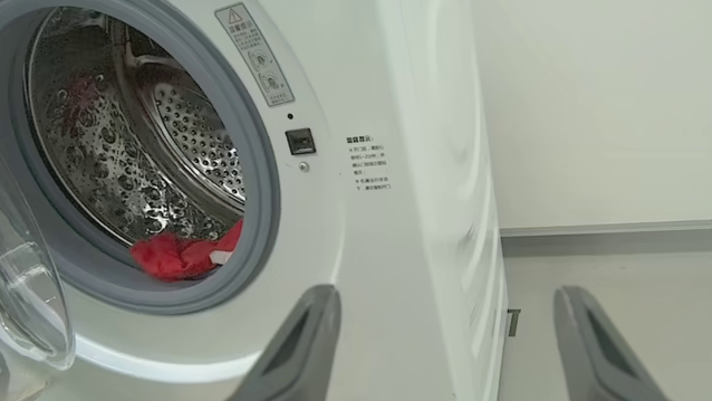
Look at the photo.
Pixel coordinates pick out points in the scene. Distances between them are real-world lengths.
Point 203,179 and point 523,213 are 59 centimeters apart.
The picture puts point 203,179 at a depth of 77 centimeters.
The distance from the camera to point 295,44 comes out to 43 centimeters.
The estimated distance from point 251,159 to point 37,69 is 31 centimeters.
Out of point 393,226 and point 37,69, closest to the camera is point 393,226.
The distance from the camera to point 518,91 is 96 centimeters.
